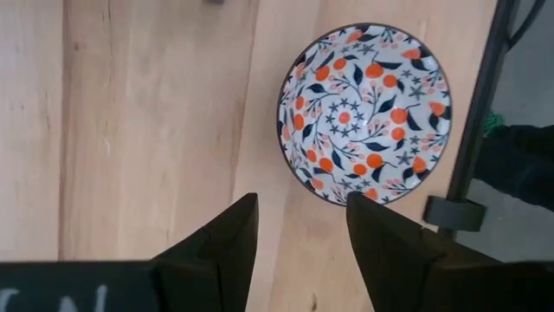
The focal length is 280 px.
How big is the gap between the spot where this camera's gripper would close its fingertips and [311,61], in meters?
0.111

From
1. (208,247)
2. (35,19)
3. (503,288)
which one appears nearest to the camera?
(503,288)

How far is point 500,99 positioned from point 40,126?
0.397 meters

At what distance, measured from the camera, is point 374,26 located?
172mm

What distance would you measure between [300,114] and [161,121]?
110 millimetres

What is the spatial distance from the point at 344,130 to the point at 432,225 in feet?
0.432

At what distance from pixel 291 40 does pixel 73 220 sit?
0.229 metres

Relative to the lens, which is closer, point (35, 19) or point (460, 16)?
point (35, 19)

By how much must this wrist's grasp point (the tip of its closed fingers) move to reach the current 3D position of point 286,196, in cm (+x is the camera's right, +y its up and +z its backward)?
(-0.4, -1.3, -13.5)

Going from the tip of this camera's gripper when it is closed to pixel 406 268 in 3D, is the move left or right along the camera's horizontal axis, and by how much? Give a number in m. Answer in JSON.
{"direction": "right", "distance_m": 0.020}

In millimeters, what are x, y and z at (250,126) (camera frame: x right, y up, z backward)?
(-24, 27, -231)

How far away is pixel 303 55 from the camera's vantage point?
0.171 meters

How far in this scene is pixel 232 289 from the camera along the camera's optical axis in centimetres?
6.9

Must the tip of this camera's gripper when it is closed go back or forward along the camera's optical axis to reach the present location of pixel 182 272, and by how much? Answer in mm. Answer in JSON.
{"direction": "back", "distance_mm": 68}

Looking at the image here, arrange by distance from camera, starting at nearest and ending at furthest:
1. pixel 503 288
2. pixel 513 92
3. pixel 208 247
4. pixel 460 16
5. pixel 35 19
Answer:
1. pixel 503 288
2. pixel 208 247
3. pixel 35 19
4. pixel 460 16
5. pixel 513 92

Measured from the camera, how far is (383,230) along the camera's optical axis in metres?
0.076

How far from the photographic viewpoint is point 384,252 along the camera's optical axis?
0.076m

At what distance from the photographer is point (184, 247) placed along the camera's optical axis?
64 millimetres

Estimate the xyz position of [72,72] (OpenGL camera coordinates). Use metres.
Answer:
(-0.155, 0.065, -0.207)

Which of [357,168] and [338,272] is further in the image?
[338,272]

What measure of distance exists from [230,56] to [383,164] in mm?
147

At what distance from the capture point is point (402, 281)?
0.068 metres

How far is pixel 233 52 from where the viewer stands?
0.219 m

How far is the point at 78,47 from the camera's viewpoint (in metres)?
0.205

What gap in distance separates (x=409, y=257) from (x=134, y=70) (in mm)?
223

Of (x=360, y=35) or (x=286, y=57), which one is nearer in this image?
(x=360, y=35)

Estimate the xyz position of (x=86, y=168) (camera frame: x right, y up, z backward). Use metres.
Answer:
(-0.153, -0.008, -0.221)
